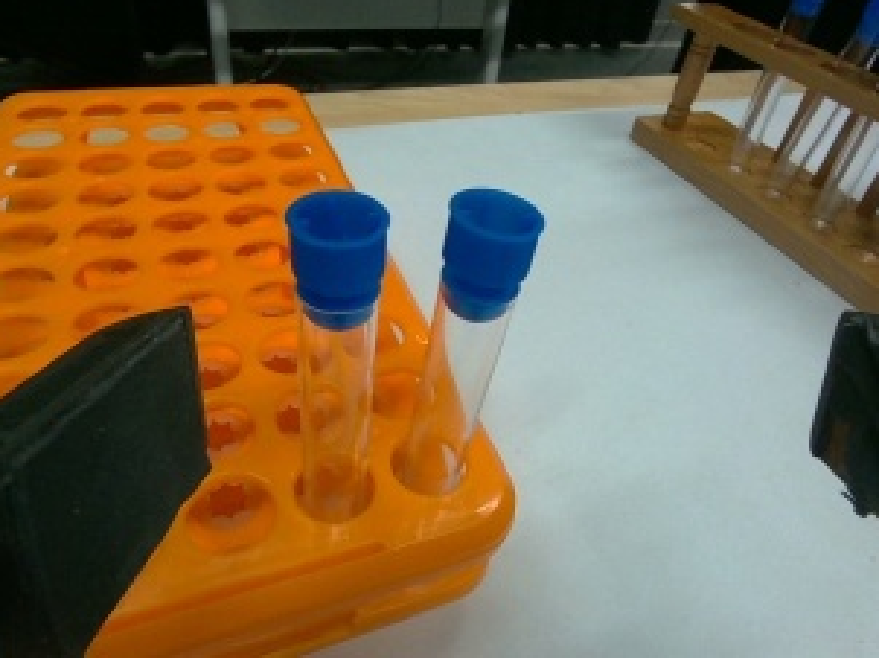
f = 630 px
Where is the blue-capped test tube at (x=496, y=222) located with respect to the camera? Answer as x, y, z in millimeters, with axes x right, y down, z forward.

(8, -15, 109)

